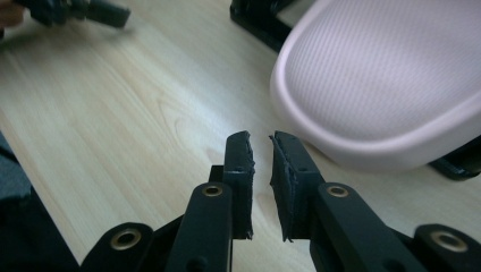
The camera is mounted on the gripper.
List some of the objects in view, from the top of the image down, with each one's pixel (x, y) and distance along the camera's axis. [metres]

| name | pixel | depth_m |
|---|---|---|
| black plastic stand | [258, 17] | 0.261 |
| black plastic stand | [463, 163] | 0.181 |

